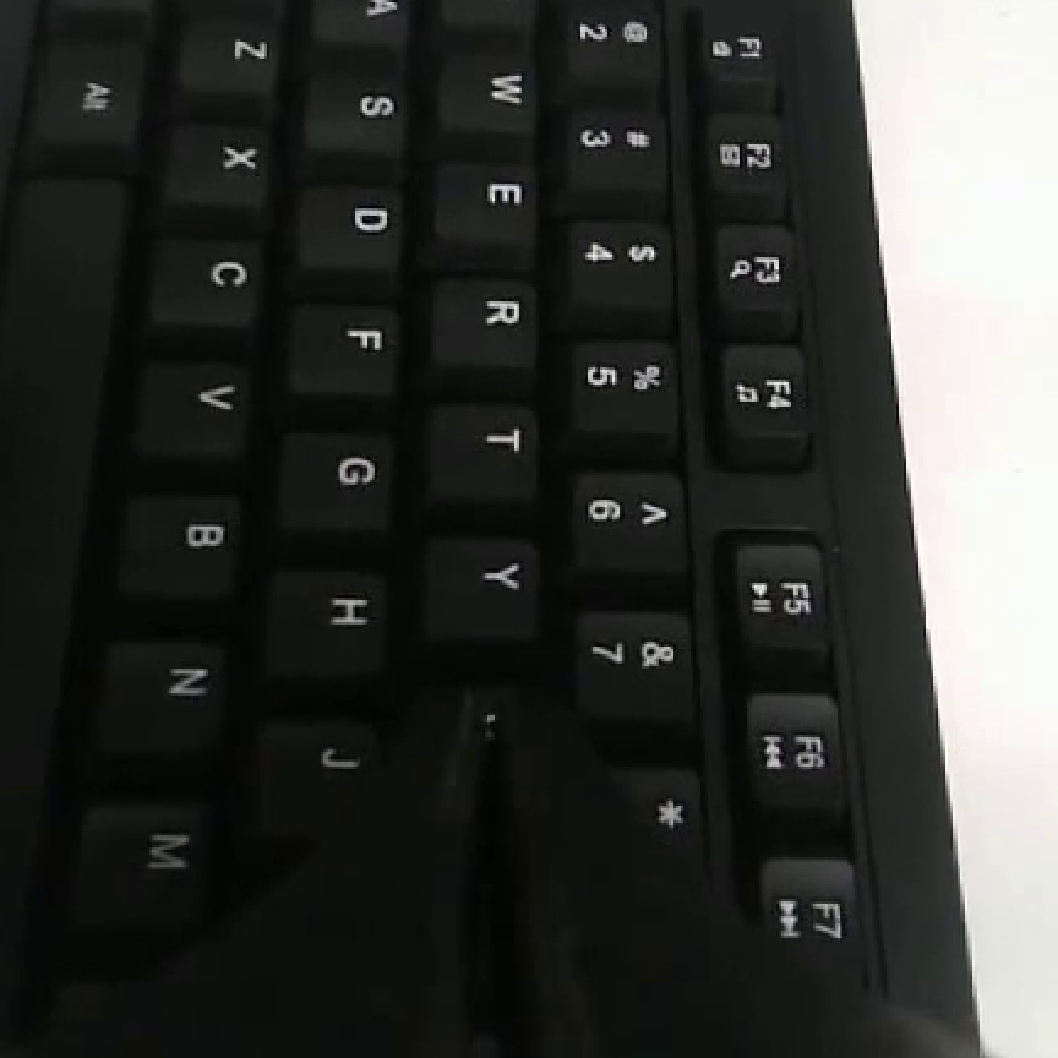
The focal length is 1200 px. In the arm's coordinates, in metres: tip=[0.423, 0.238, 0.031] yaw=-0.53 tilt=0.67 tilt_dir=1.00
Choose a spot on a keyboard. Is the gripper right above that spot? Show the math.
Keyboard: pixel (358, 336)
Going straight down, the gripper lands at: (476, 848)
Error right in the image ≈ -0.016 m
Error up in the image ≈ 0.066 m
Image right, in the arm's axes = (cos(yaw), sin(yaw)) = (cos(-0.53), sin(-0.53)) = (0.863, -0.506)
Image up, in the arm's axes = (-sin(yaw), cos(yaw)) = (0.506, 0.863)
Move = error right * image right + error up * image up = -0.016 * (0.863, -0.506) + 0.066 * (0.506, 0.863) = (0.020, 0.065) m
Goal = tip + move = (0.423, 0.238) + (0.020, 0.065) = (0.443, 0.303) m
Distance to move = sqrt(0.020^2 + 0.065^2) = 0.068 m
Lined up (within 0.02 m)? 0.068 >= 0.02, so no
